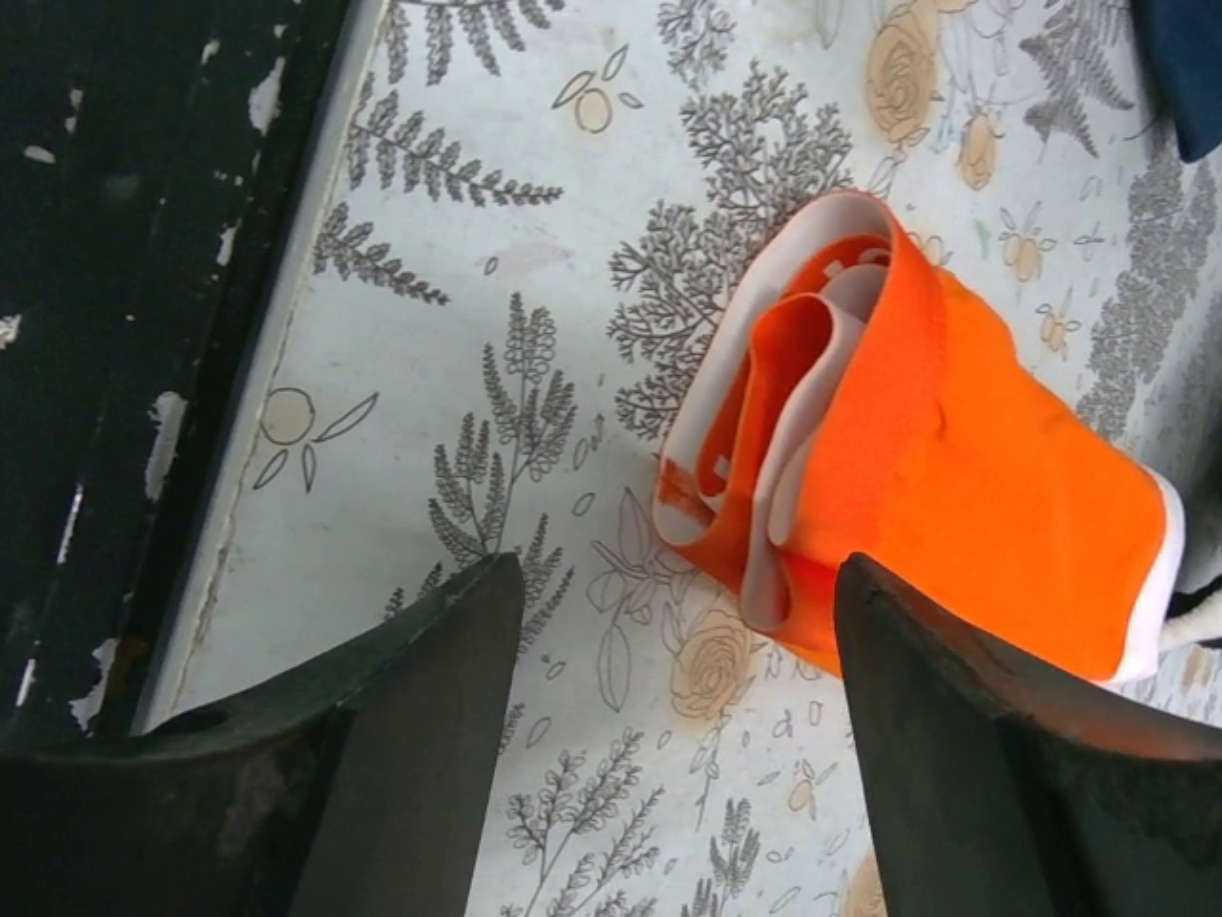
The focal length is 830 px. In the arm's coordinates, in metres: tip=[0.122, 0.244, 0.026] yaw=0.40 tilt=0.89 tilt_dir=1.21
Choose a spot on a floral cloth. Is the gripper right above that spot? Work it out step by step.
Floral cloth: pixel (589, 144)
Going straight down, the gripper lands at: (600, 536)
Offset right in the image: about -0.002 m
Offset up in the image: about 0.073 m
Image right, in the arm's axes = (cos(yaw), sin(yaw)) = (cos(0.40), sin(0.40)) = (0.921, 0.389)
Image up, in the arm's axes = (-sin(yaw), cos(yaw)) = (-0.389, 0.921)
Move = offset right * image right + offset up * image up = -0.002 * (0.921, 0.389) + 0.073 * (-0.389, 0.921) = (-0.030, 0.066) m
New position = tip + move = (0.122, 0.244) + (-0.030, 0.066) = (0.092, 0.310) m
Length of the move = sqrt((-0.030)^2 + 0.066^2) = 0.072 m
Lined up (within 0.02 m)? 0.072 >= 0.02, so no
